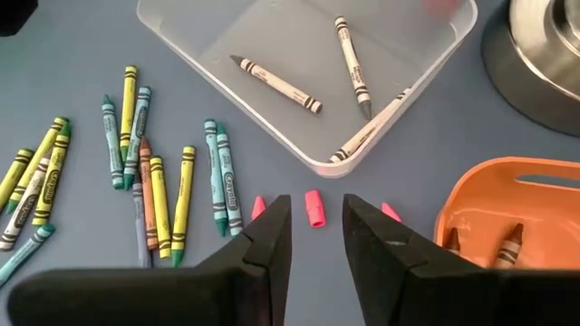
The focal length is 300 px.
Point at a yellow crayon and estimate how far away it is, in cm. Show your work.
Location: (158, 180)
Opposite edges: (155, 156), (166, 257)
Apparent size = √((166 − 155)² + (257 − 156)²) = 102 px
Real size ≈ 7.8 cm
Distance = focal length × real size / apparent size = 300 × 7.8 / 102 = 22.9 cm
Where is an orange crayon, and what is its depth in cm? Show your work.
Location: (146, 148)
Opposite edges: (143, 137), (152, 249)
Apparent size = √((152 − 143)² + (249 − 137)²) = 112 px
Real size ≈ 9.1 cm
Distance = focal length × real size / apparent size = 300 × 9.1 / 112 = 24.4 cm
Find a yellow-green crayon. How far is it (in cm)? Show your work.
Location: (61, 143)
Opposite edges: (39, 224), (68, 122)
Apparent size = √((68 − 39)² + (224 − 122)²) = 106 px
Real size ≈ 9.0 cm
Distance = focal length × real size / apparent size = 300 × 9.0 / 106 = 25.5 cm
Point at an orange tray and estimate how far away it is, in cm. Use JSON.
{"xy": [494, 202], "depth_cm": 17.3}
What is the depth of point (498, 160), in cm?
13.6
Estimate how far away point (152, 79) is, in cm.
26.4
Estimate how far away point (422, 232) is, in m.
0.187
